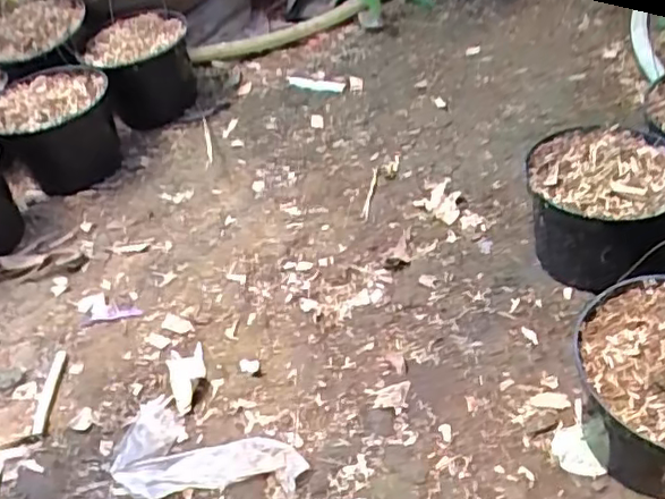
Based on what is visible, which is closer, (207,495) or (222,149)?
(207,495)

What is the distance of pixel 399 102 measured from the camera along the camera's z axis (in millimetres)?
890

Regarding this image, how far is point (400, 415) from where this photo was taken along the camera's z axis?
0.573m

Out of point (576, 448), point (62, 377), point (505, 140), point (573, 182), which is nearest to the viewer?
point (576, 448)

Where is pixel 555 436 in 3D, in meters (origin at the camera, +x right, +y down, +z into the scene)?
(0.181, 0.151, 0.537)

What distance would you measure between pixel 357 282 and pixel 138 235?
0.917 feet

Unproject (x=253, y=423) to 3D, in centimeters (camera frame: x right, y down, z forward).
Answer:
(-6.9, 15.1, 58.6)

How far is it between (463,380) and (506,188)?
260 millimetres

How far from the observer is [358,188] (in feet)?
2.578

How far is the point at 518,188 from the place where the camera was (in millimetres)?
747

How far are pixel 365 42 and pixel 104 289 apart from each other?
53.6cm

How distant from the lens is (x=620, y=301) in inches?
19.76

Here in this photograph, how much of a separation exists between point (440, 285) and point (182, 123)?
0.469 metres

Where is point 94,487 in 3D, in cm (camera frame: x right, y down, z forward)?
(-19.8, 19.8, 56.8)

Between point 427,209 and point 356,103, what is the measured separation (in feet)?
0.767

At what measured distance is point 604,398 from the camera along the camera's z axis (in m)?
0.454

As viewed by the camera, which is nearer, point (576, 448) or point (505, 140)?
point (576, 448)

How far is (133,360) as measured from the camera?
661 mm

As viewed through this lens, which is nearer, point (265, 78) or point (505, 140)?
point (505, 140)

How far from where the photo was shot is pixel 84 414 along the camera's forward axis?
24.28 inches

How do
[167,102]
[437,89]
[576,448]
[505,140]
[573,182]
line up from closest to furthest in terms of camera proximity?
1. [576,448]
2. [573,182]
3. [505,140]
4. [437,89]
5. [167,102]

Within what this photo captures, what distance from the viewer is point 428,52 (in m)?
0.935

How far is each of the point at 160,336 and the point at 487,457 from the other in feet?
1.114
